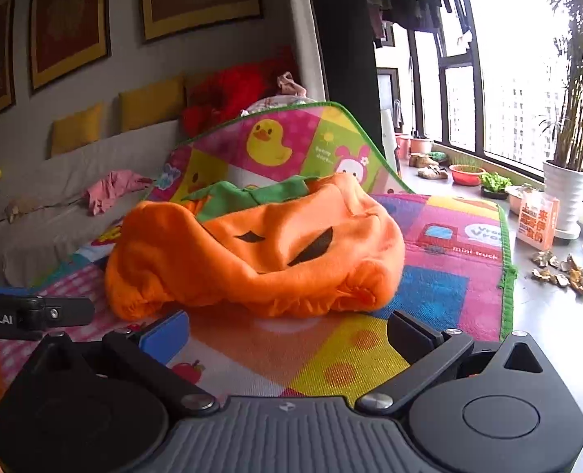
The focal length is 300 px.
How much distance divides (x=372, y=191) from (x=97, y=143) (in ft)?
4.668

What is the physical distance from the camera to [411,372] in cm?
6.7

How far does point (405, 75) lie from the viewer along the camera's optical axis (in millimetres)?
3288

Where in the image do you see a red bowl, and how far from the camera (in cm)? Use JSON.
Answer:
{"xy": [464, 174], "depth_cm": 216.4}

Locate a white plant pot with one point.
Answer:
(564,193)

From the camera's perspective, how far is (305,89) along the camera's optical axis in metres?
1.053

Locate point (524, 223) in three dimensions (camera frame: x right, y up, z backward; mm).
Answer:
(1238, 76, -1267)

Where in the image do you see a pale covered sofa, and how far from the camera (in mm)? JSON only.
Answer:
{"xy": [38, 209], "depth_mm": 1276}

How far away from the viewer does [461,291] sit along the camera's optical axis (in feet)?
0.849

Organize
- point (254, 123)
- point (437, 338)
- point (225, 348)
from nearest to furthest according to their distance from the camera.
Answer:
point (437, 338), point (225, 348), point (254, 123)

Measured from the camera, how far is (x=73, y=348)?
0.068m

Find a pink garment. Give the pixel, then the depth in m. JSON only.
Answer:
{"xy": [110, 190], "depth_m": 1.049}

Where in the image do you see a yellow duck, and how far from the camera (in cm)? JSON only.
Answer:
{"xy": [267, 140], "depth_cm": 73.9}

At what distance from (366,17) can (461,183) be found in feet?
5.456

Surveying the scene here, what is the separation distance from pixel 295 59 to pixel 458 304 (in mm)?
1121

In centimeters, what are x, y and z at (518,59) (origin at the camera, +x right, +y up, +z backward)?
(177.1, 139.2, -156.8)

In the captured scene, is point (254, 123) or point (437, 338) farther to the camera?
point (254, 123)

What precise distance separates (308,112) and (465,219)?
0.483 meters

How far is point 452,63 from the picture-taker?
241.3 cm

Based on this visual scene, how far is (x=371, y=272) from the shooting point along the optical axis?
23.9 centimetres

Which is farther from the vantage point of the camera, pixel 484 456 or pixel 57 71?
pixel 57 71

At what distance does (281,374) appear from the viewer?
8.05 inches
